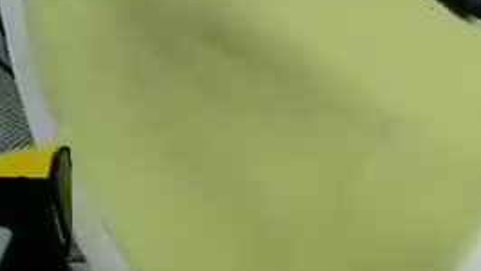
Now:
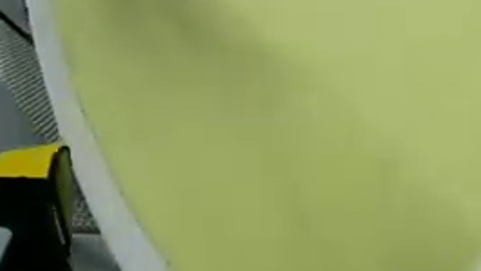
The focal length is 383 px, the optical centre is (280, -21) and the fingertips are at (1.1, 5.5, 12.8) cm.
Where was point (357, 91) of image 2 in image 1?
[320, 119]
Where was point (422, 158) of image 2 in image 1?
[387, 178]
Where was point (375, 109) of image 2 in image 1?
[338, 135]
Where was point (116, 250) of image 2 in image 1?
out of view
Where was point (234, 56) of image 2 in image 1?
[205, 89]
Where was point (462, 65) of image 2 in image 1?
[418, 93]
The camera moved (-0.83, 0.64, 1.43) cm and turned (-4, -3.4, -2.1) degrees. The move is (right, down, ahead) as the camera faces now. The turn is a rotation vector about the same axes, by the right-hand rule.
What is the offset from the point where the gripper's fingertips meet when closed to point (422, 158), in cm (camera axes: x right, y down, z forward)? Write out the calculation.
Same point in image 1: (387, 178)
Lens distortion: too large to triangulate
Depth ≈ 14.8 cm
Right of the camera ≈ 6.3 cm
Down from the camera ≈ 7.9 cm
From the fingertips = (right, down, depth) - fingertips = (6.3, 7.9, 14.8) - (1.1, 5.5, 12.8) = (5.2, 2.4, 2.0) cm
Between the fingers? no
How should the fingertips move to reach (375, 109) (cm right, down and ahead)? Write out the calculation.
Same point in image 1: (338, 135)
Lens distortion: too large to triangulate
Depth ≈ 16.9 cm
Right of the camera ≈ 4.5 cm
Down from the camera ≈ 6.1 cm
From the fingertips = (right, down, depth) - fingertips = (4.5, 6.1, 16.9) - (1.1, 5.5, 12.8) = (3.4, 0.6, 4.1) cm
Between the fingers? no
